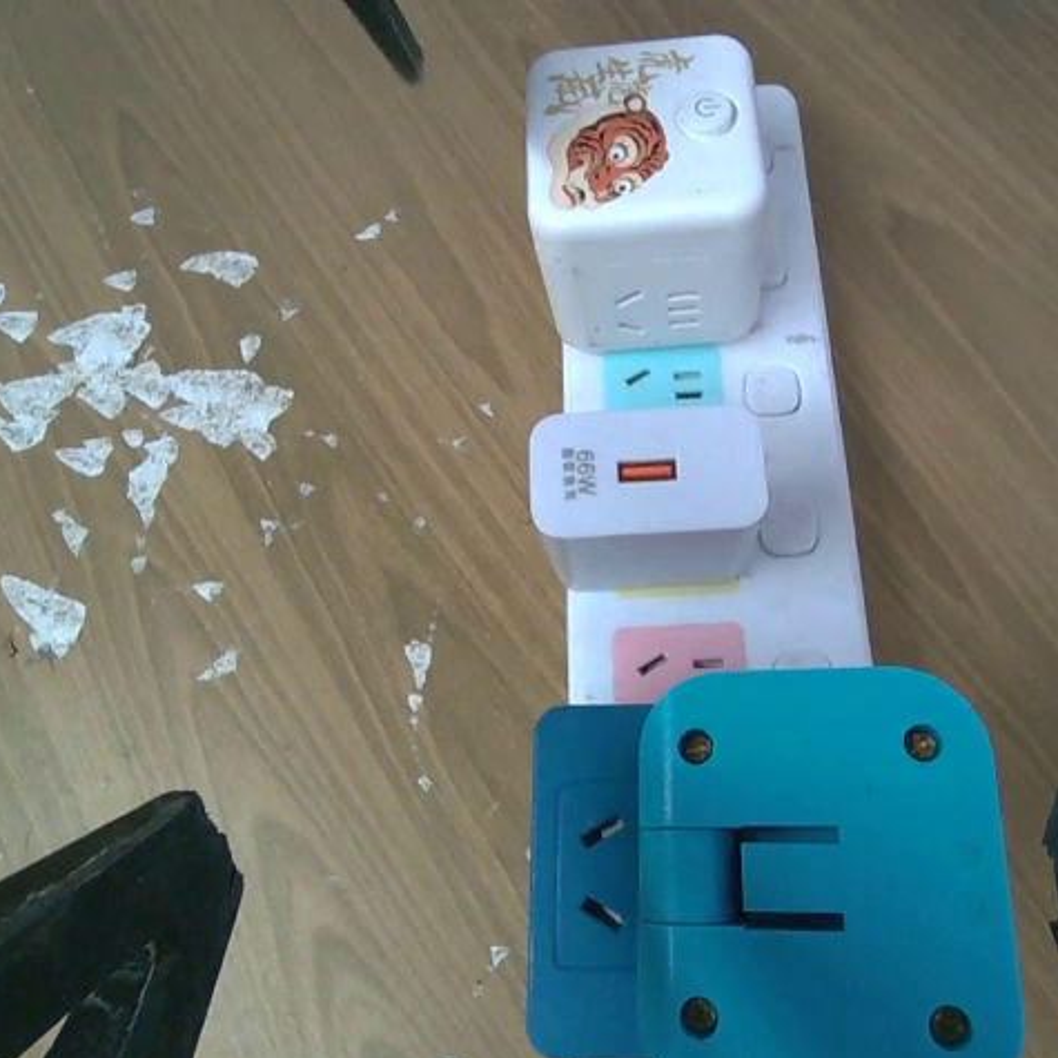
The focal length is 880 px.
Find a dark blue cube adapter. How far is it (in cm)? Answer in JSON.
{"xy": [774, 869], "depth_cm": 13.0}
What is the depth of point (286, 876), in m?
0.237
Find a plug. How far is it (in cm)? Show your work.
Position in the image: (649, 495)
Edge pixels: (533, 505), (767, 492)
Span in pixels = sqrt((767 - 533)^2 + (505 - 492)^2) = 234 px
True span: about 4.9 cm
Depth = focal length * true span / span in pixels = 880 * 4.9 / 234 = 18.4 cm
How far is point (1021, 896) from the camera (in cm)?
23.1
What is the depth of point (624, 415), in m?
0.190
